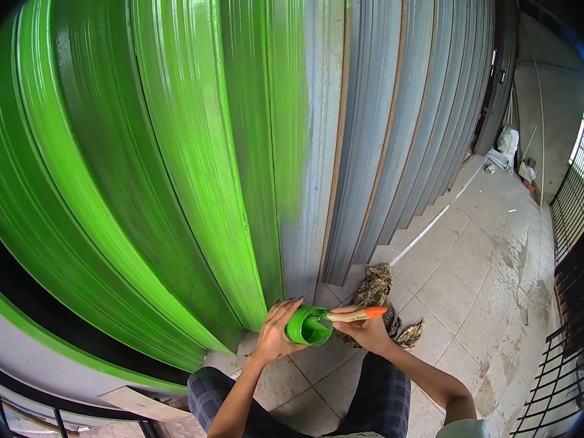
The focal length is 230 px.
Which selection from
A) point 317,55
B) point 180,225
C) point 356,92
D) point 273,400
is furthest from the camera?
point 273,400

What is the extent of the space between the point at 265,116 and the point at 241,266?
264 millimetres

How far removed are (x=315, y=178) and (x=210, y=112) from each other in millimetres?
228

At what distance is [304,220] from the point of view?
0.461m

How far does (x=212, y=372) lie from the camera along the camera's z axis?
39.4 centimetres

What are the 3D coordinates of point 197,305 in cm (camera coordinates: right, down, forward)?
(-18.6, 16.9, 39.1)

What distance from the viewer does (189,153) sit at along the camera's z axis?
24.9cm

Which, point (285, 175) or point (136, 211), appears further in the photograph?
point (285, 175)

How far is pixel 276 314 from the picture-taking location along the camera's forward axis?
1.371 feet

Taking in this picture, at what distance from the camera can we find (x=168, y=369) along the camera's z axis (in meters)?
0.541

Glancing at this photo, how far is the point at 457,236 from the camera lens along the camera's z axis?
105.5 cm

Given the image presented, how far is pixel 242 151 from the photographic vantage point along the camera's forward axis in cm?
26.2

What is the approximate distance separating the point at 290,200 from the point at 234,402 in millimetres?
410

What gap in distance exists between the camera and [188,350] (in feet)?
1.725

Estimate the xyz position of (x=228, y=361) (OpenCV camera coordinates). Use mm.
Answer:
(-221, 491, 642)

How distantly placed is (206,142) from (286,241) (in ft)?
1.037

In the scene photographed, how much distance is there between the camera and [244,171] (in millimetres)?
283

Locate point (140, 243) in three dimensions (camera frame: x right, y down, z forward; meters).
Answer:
(-0.190, 0.030, 0.233)

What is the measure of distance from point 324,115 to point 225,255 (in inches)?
11.33

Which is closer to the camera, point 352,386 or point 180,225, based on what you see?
point 180,225

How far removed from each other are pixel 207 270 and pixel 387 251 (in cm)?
81.6

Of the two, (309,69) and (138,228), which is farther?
(309,69)

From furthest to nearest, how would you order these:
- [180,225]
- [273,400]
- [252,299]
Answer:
[273,400]
[252,299]
[180,225]
